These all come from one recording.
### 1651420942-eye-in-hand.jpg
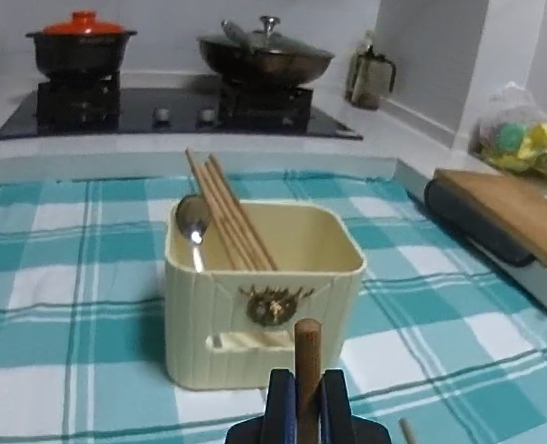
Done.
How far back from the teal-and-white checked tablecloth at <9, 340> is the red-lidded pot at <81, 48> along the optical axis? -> 451mm.
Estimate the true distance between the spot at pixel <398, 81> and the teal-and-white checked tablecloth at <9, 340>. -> 1200mm.
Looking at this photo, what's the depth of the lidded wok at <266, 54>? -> 914mm.
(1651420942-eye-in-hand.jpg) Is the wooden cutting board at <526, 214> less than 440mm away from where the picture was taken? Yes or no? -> No.
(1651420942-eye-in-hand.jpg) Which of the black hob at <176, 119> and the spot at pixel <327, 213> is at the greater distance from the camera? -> The black hob at <176, 119>.
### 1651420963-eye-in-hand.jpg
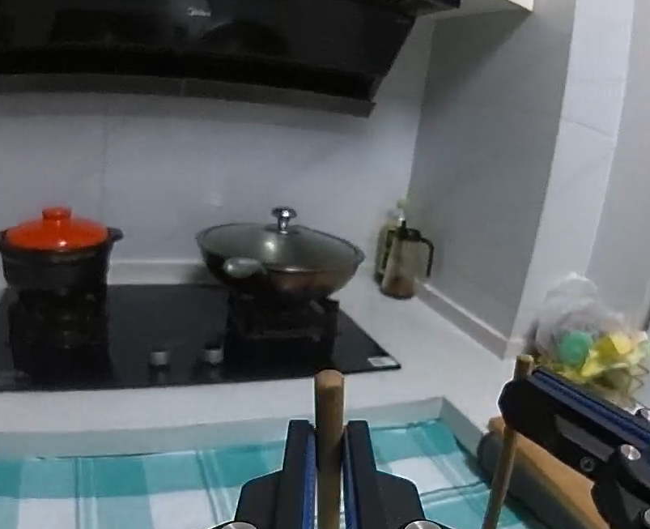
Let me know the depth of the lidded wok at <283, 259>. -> 871mm.
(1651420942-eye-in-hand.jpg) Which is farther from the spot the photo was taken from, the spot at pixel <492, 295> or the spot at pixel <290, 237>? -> The spot at pixel <492, 295>.
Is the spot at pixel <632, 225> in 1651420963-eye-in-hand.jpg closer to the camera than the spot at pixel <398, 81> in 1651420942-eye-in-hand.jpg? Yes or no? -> Yes.
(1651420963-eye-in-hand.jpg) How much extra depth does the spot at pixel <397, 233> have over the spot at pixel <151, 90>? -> 245mm.
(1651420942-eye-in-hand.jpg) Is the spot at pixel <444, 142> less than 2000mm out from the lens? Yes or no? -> Yes.
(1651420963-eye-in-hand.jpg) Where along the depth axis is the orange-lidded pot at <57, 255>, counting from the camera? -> 732mm.
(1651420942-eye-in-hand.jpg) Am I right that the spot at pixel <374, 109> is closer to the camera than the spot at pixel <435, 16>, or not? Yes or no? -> No.
